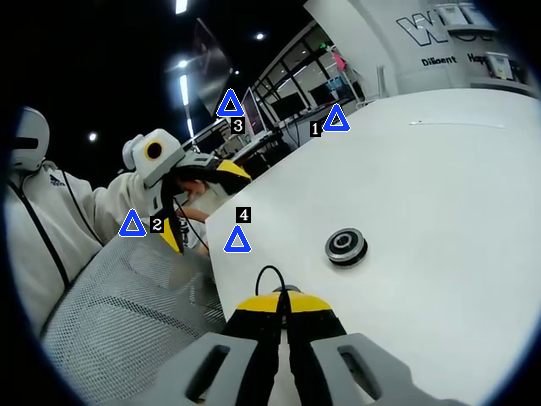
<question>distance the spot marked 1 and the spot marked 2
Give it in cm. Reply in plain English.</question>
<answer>They're about 241.7 cm apart.</answer>
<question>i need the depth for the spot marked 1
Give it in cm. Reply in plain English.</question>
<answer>Depth: 206.5 cm.</answer>
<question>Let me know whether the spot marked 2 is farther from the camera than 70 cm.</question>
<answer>no</answer>
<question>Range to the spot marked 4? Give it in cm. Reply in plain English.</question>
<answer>Maybe 35.3 cm.</answer>
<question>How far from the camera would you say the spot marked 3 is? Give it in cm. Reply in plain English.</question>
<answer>Maybe 473.8 cm.</answer>
